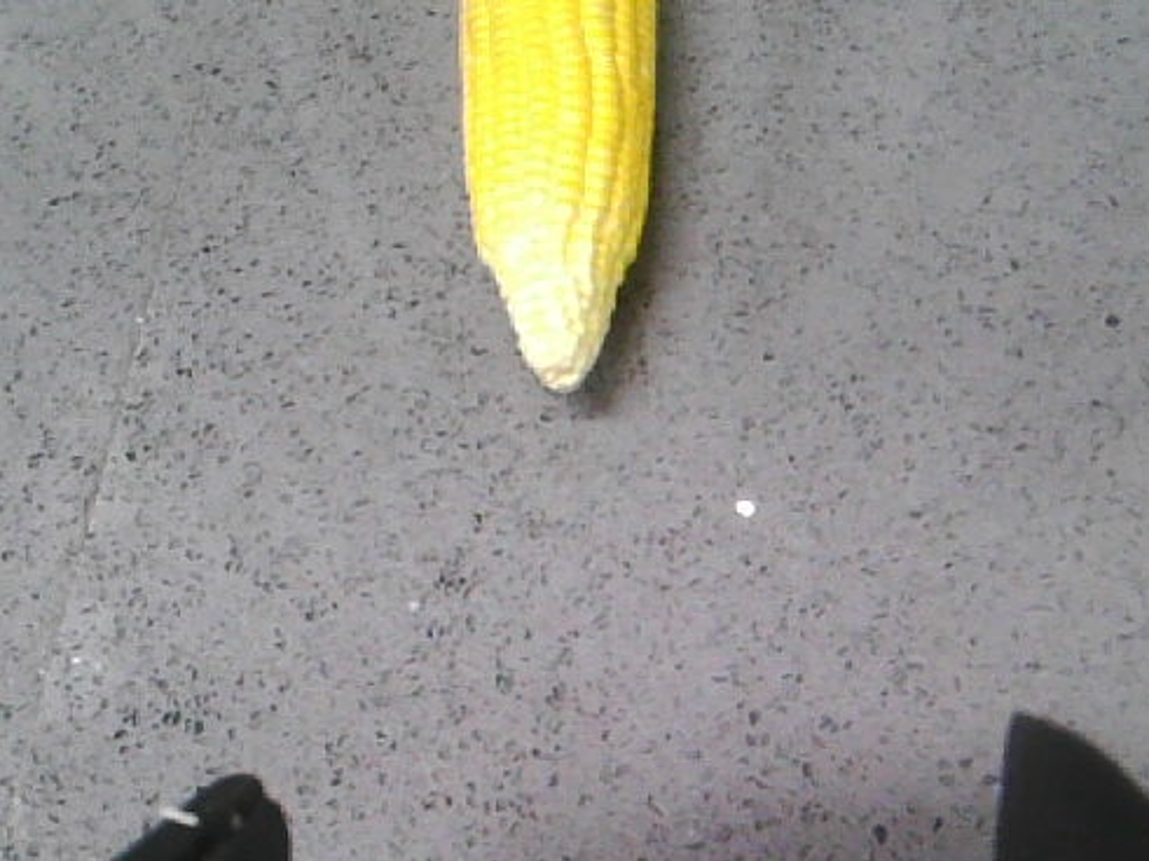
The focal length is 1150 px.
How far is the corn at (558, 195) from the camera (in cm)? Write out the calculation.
Physical size ≈ 4.1 cm
Edge pixels: (469, 195), (647, 195)
Size in pixels = 647 − 469 = 178 px
Distance = focal length × physical size / size in pixels = 1150 × 4.1 / 178 = 26.5 cm
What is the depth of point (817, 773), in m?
0.235
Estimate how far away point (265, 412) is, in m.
0.276
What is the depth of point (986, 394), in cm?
27.3
